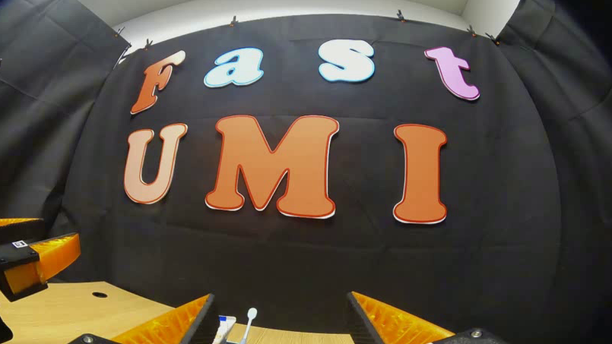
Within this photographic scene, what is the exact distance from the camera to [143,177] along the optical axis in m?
0.75

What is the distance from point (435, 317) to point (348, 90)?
785mm

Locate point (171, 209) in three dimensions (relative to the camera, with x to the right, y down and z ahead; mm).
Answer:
(-414, 123, 689)

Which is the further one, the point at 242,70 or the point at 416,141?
the point at 242,70

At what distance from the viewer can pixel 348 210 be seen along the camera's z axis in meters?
0.62

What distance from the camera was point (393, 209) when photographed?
613mm

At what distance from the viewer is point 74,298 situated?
436mm

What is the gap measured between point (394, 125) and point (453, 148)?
19.5 centimetres

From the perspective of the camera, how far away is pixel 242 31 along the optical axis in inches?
35.79

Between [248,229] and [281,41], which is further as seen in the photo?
[281,41]

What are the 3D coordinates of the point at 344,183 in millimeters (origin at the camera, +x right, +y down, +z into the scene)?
(99, 30, 641)

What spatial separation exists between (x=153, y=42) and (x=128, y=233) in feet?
3.98

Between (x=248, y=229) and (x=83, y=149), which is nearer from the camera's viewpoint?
(x=248, y=229)

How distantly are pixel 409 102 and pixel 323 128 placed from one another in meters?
0.29

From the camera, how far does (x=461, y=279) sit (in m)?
0.54

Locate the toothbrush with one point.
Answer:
(245,332)

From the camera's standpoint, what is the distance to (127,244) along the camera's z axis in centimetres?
67.3

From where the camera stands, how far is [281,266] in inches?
23.58
